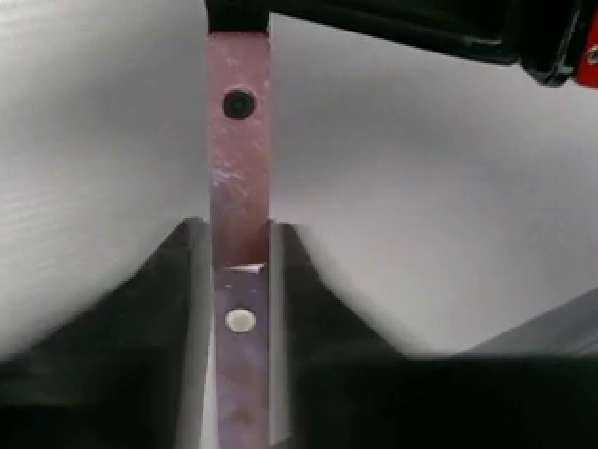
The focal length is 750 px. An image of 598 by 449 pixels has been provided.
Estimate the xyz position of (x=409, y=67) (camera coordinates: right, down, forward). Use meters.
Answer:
(0.045, -0.064, 0.302)

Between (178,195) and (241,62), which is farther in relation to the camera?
(178,195)

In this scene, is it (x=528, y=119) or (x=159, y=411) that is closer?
(x=159, y=411)

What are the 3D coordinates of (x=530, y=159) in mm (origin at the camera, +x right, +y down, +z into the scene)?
(102, -29, 335)

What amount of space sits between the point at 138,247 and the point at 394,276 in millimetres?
106

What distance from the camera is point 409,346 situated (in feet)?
1.029

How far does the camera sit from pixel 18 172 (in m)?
0.238

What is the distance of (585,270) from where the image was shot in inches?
14.01

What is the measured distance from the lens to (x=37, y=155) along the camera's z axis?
24.0 cm

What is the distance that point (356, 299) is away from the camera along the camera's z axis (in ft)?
0.985

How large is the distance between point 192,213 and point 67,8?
0.082 meters

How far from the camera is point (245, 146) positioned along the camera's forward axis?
0.129m

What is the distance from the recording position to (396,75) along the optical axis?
0.300m

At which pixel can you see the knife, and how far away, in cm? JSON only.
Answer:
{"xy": [239, 148], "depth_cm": 12.9}

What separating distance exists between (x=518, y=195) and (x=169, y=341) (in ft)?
0.881

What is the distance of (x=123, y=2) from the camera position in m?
0.247

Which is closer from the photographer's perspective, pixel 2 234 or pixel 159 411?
pixel 159 411

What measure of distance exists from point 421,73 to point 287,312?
0.225 metres
